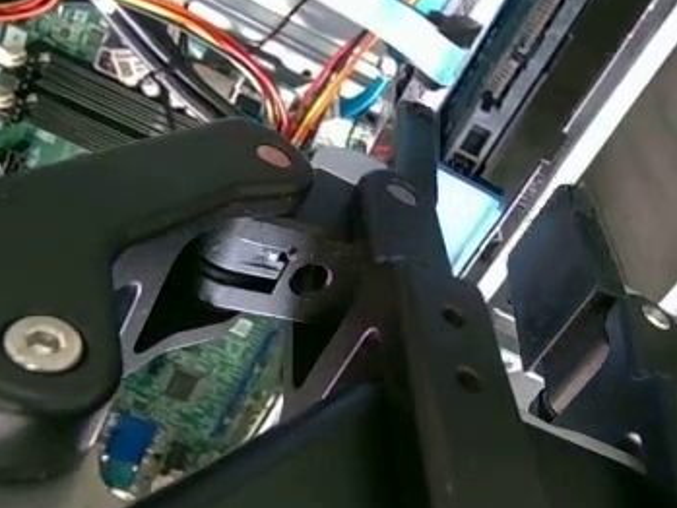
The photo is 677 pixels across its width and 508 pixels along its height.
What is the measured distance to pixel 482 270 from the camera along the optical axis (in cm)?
20.9

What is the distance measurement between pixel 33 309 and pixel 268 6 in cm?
27.8

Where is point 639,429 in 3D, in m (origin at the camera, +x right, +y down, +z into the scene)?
(0.039, 0.023, 0.096)

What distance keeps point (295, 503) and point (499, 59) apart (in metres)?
0.136

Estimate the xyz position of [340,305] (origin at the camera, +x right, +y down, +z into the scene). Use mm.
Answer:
(1, 8, 119)

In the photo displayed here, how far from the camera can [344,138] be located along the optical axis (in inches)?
11.34

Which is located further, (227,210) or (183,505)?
(227,210)

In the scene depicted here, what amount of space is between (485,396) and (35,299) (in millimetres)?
45

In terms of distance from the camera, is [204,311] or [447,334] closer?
[447,334]

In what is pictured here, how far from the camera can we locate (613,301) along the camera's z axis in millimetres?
118

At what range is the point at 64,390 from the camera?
6.8 cm

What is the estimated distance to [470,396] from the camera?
7.9cm

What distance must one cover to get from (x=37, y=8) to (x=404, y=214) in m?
0.236

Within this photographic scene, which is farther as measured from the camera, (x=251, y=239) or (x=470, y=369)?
(x=251, y=239)

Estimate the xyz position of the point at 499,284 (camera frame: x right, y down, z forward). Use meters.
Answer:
(0.045, 0.008, 0.210)

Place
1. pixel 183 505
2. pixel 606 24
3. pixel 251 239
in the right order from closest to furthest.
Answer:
pixel 183 505
pixel 251 239
pixel 606 24

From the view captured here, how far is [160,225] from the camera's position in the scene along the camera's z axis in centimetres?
9.1

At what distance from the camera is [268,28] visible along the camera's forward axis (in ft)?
1.092

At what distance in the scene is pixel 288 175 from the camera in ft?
0.358

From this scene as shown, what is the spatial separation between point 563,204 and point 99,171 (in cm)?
9.0

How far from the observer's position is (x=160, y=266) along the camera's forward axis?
0.098 m

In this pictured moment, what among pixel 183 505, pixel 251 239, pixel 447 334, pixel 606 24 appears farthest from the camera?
pixel 606 24

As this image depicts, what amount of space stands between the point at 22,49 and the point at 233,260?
0.830 ft
